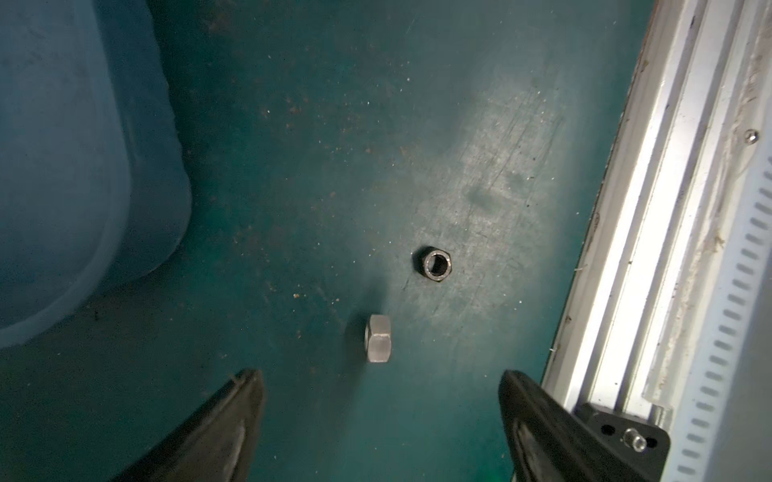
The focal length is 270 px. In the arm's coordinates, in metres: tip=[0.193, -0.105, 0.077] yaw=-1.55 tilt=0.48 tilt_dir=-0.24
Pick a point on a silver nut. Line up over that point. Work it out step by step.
Silver nut: at (378, 344)
Where the gripper would land: (369, 334)
Error right in the picture ≈ 0.004 m
Error up in the picture ≈ -0.004 m
Picture right, in the arm's axes = (cos(yaw), sin(yaw)) = (cos(-1.55), sin(-1.55)) = (0.021, -1.000)
Picture up, in the arm's axes = (-sin(yaw), cos(yaw)) = (1.000, 0.021)
Move = error right × picture right + error up × picture up = 0.004 × (0.021, -1.000) + (-0.004) × (1.000, 0.021) = (-0.004, -0.004) m
New position = tip + move = (0.193, -0.105) + (-0.004, -0.004) = (0.189, -0.109) m
Length of the move = √((-0.004)² + (-0.004)²) = 0.006 m
Already lined up (within 0.02 m)? 0.006 < 0.02, so yes
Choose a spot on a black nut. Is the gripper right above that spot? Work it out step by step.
Black nut: at (434, 266)
Where the gripper would land: (369, 334)
Error right in the picture ≈ 0.042 m
Error up in the picture ≈ 0.031 m
Picture right, in the arm's axes = (cos(yaw), sin(yaw)) = (cos(-1.55), sin(-1.55)) = (0.021, -1.000)
Picture up, in the arm's axes = (-sin(yaw), cos(yaw)) = (1.000, 0.021)
Move = error right × picture right + error up × picture up = 0.042 × (0.021, -1.000) + 0.031 × (1.000, 0.021) = (0.032, -0.041) m
New position = tip + move = (0.193, -0.105) + (0.032, -0.041) = (0.225, -0.146) m
Length of the move = √(0.032² + (-0.041)²) = 0.052 m
Lined up (within 0.02 m)? 0.052 ≥ 0.02, so no
